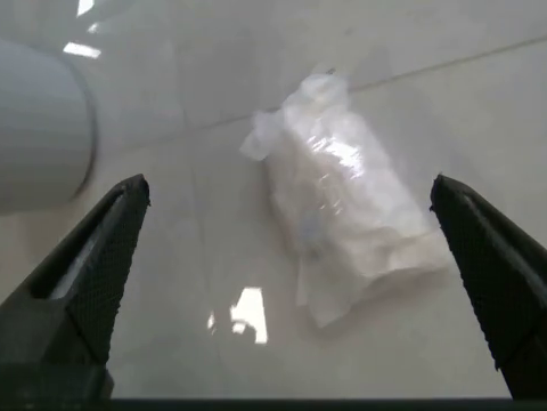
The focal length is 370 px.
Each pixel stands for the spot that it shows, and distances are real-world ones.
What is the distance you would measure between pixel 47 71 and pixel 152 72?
0.111m

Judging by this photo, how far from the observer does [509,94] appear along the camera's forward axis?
232 mm

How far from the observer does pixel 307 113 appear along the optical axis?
0.255 metres

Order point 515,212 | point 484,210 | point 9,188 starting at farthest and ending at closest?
point 9,188 → point 515,212 → point 484,210

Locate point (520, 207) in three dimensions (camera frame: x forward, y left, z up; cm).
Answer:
(23.5, -15.7, -0.1)

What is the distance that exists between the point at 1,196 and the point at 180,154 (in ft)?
0.555

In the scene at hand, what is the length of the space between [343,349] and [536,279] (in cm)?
21.5

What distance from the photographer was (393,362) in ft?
0.909

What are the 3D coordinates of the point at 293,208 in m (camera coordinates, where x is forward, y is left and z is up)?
(0.259, -0.014, -0.002)

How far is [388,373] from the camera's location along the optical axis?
0.918 feet

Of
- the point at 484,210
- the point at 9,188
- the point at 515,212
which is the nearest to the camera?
the point at 484,210

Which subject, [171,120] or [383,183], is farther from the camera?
[171,120]

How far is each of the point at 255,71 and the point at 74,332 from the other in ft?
0.814

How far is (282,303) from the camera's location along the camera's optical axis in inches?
12.08

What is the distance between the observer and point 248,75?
296 millimetres

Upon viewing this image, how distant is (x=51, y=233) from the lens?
0.411 metres

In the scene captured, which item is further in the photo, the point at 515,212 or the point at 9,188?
the point at 9,188

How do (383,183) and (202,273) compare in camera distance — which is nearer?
(383,183)

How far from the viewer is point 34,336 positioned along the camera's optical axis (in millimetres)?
80

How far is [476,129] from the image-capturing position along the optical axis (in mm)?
241

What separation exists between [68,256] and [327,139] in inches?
7.14

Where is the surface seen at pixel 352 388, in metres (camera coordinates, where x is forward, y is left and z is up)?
(0.292, -0.063, -0.145)

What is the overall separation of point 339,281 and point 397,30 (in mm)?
176
